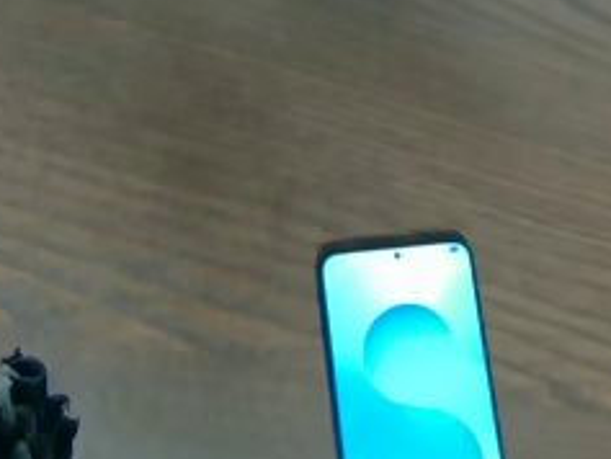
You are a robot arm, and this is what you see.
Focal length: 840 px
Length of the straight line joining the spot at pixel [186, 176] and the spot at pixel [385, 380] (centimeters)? 12.7 centimeters or so.
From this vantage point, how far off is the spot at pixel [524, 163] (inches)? About 16.7 inches from the camera.
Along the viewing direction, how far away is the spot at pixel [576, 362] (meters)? It's about 0.407 meters away.
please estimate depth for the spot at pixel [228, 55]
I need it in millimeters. The spot at pixel [228, 55] sits about 406 millimeters away.
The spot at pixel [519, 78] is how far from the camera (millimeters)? It's roughly 435 millimeters from the lens.
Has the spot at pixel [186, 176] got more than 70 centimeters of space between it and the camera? No.
